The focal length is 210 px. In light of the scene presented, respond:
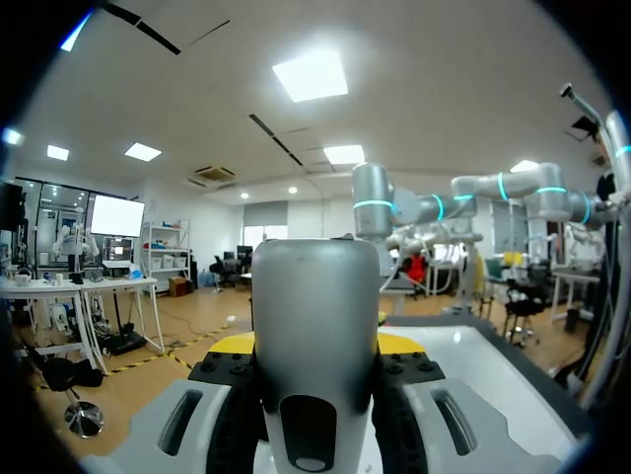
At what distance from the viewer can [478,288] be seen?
254.1 centimetres

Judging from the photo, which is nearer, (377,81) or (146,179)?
(377,81)

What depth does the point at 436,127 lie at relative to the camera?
214.0 centimetres

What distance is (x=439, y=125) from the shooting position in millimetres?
2082

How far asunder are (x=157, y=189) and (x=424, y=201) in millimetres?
5076

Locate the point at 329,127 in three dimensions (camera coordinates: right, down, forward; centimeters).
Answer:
(12.2, -153.5, 245.2)

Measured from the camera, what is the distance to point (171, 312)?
99.43 inches

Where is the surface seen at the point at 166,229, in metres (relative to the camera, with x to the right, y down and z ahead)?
(-3.494, -0.337, 3.790)

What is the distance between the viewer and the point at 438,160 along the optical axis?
303.8 cm

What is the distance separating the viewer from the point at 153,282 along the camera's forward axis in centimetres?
135.8

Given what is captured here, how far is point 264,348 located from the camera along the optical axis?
0.073 metres

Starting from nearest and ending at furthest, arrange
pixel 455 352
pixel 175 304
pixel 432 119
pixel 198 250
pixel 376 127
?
pixel 455 352
pixel 432 119
pixel 376 127
pixel 175 304
pixel 198 250

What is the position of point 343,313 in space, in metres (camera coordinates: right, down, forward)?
(0.008, 0.024, 0.070)

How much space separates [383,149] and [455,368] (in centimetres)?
324.9

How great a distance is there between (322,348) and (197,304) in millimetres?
3958

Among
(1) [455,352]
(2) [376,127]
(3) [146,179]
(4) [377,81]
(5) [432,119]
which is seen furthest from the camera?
(3) [146,179]

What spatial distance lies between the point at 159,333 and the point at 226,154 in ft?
9.283

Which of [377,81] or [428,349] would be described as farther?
[377,81]

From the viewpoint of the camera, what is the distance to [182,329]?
2.059m

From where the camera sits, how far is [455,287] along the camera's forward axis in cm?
390.7

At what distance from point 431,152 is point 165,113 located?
12.657ft

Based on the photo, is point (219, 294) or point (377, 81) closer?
point (377, 81)

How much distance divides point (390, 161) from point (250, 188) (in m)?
3.116
